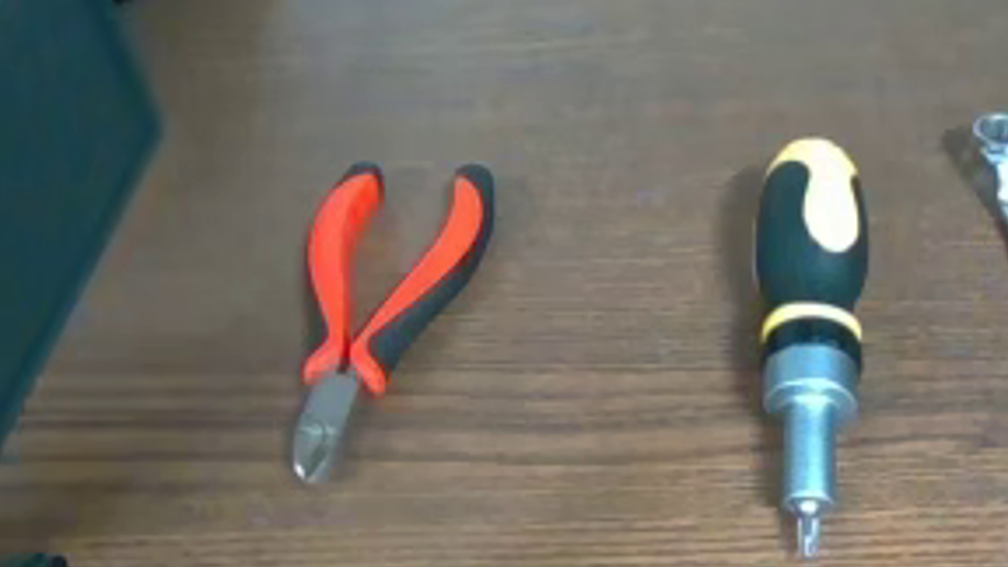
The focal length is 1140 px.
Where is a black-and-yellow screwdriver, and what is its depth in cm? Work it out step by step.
Location: (813, 232)
Opposite edges: (761, 346), (859, 346)
Apparent span = 859 − 761 = 98 px
True span ≈ 2.3 cm
Distance = focal length × true span / apparent span = 1140 × 2.3 / 98 = 26.8 cm
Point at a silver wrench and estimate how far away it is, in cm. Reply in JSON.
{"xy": [1006, 131], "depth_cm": 35.3}
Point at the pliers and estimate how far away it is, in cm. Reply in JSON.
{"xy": [344, 372], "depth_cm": 29.1}
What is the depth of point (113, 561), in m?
0.263
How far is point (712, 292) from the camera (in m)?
0.316
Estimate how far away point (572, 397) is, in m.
0.292
